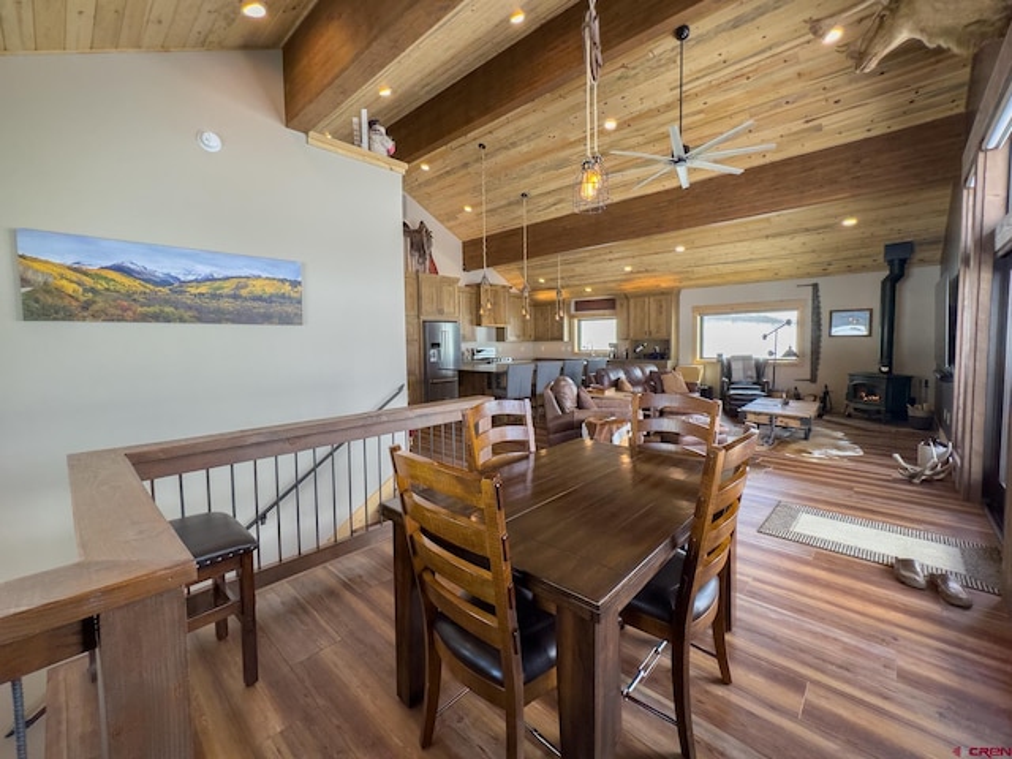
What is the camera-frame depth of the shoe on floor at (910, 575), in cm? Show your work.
Edges: (894, 575), (927, 575)
Real span across the line of sight ≈ 18.4 cm
Span in the image = 927 - 894 = 33 px
Focal length ≈ 440 px
Depth = focal length * real span / span in the image = 440 * 18.4 / 33 = 245.3 cm
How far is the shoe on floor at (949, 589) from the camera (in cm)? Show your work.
Edges: (934, 573), (968, 609)
Real span across the line of sight ≈ 25.4 cm
Span in the image = sqrt((968 - 934)^2 + (609 - 573)^2) = 50 px
Depth = focal length * real span / span in the image = 440 * 25.4 / 50 = 223.5 cm
